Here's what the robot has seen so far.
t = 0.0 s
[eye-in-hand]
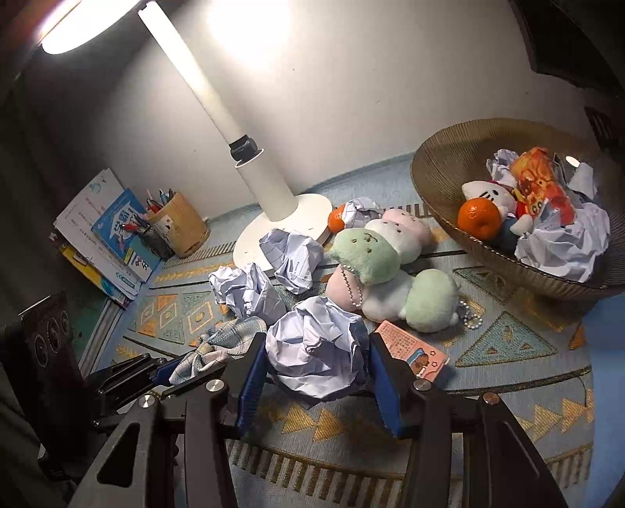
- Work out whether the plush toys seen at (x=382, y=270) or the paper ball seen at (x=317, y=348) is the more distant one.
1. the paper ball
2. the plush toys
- 2. the plush toys
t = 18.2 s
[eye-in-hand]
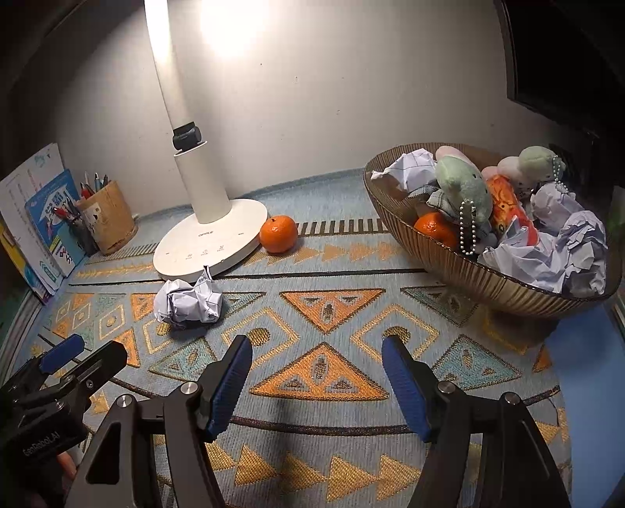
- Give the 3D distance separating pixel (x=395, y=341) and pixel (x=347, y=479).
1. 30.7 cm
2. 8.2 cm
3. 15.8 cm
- 2. 8.2 cm
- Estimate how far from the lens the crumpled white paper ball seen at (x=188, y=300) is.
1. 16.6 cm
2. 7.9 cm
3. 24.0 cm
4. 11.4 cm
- 1. 16.6 cm
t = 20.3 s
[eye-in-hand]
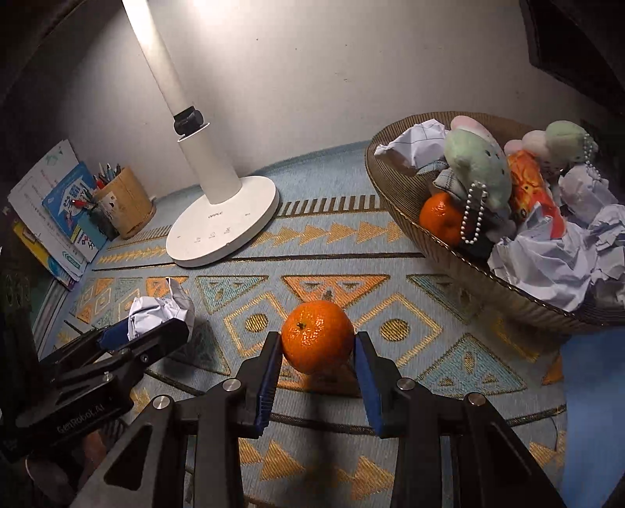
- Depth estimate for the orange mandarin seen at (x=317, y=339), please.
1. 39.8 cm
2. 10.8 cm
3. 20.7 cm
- 2. 10.8 cm
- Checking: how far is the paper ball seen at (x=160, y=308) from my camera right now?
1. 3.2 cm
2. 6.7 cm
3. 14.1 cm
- 3. 14.1 cm
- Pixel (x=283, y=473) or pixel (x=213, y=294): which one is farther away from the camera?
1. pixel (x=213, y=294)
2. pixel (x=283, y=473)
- 1. pixel (x=213, y=294)
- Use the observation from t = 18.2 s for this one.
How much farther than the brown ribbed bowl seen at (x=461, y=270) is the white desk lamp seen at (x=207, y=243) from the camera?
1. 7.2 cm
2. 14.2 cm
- 2. 14.2 cm
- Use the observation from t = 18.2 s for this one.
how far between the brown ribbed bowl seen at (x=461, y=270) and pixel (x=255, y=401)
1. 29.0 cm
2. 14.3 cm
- 2. 14.3 cm
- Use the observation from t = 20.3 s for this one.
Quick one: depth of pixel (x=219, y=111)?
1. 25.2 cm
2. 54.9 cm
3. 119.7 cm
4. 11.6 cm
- 1. 25.2 cm
